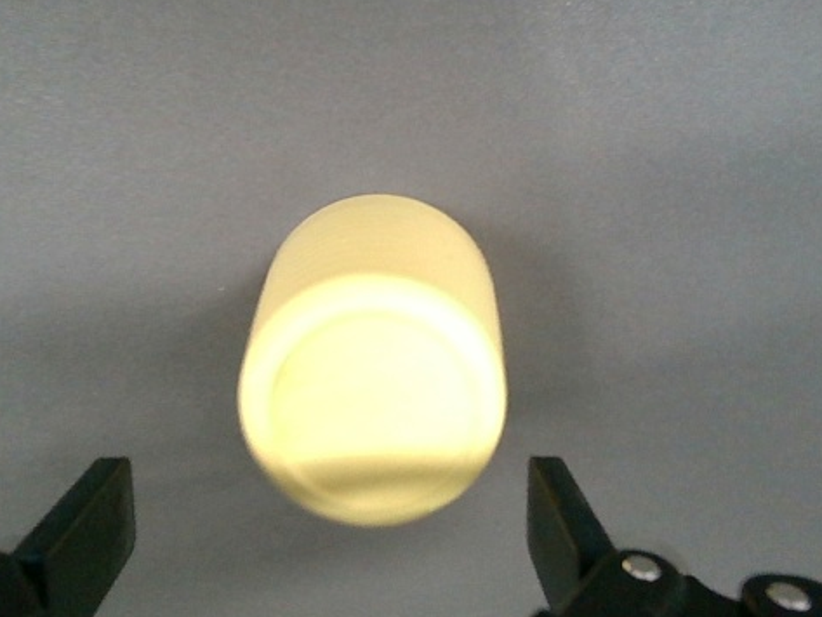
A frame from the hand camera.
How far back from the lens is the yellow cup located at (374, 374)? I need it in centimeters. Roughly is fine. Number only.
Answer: 14
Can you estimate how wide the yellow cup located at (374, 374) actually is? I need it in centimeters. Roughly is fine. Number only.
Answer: 6
